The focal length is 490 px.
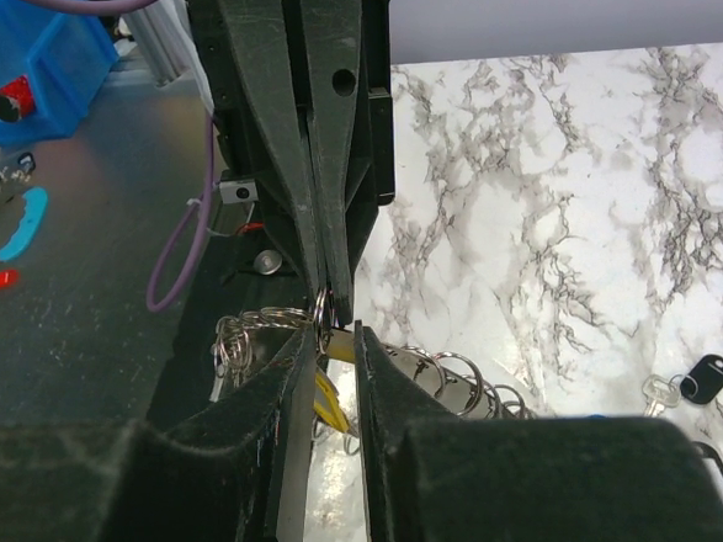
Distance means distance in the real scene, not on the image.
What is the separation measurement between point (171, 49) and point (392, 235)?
0.465 metres

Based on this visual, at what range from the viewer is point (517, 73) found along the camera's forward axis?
0.609 metres

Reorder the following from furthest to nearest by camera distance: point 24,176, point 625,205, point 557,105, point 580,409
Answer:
point 24,176 > point 557,105 > point 625,205 > point 580,409

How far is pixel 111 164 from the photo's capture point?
2.076 ft

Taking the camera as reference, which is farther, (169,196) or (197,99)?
(197,99)

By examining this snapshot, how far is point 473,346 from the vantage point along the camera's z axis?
1.352ft

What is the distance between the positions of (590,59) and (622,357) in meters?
0.404

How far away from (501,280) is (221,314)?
10.57 inches

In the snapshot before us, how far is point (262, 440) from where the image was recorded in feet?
0.229

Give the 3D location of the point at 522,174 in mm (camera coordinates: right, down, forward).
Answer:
(170, -102, 513)

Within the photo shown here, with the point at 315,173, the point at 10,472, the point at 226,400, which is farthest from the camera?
the point at 315,173

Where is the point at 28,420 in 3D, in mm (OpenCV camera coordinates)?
(-306, 138, 435)

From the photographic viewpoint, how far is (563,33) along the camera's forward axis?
2.068ft

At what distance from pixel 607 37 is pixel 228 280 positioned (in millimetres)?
567

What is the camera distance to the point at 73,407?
43.7cm

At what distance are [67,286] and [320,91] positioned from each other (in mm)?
481

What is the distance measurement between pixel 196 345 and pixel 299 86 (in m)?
0.343

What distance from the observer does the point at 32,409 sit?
1.448 ft

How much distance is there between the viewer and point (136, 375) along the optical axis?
1.464ft

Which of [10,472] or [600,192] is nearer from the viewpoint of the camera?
[10,472]

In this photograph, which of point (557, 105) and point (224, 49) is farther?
point (557, 105)

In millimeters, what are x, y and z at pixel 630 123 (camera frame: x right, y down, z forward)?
(294, -161, 530)

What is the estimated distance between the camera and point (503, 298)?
433 mm
